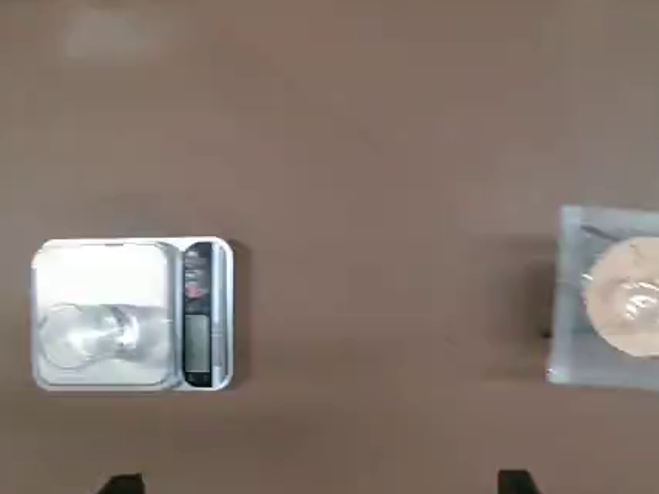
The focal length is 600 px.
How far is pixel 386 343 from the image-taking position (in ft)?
1.843

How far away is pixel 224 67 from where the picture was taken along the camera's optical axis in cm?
61.1

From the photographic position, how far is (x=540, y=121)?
0.544 meters

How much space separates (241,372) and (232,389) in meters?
0.019

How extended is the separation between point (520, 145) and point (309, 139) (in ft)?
0.659

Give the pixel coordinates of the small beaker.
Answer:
(85, 335)

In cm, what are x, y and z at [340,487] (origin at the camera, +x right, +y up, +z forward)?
(1.1, -23.0, 56.3)

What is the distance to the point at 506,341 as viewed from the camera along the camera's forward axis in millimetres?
538

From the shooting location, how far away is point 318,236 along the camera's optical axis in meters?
0.581

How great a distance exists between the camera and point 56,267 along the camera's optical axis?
595 millimetres

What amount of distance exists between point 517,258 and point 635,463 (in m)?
0.210

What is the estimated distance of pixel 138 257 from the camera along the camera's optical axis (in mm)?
581

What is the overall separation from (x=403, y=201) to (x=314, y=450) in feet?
0.831

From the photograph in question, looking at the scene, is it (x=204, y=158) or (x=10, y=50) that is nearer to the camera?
(x=204, y=158)

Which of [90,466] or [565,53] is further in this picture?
[90,466]

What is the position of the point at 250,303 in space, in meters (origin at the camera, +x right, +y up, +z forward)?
(-0.077, -0.056, 0.592)

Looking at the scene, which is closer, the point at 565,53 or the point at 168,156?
the point at 565,53

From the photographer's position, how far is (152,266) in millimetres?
578

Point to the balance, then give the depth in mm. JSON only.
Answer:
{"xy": [130, 315], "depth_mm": 578}
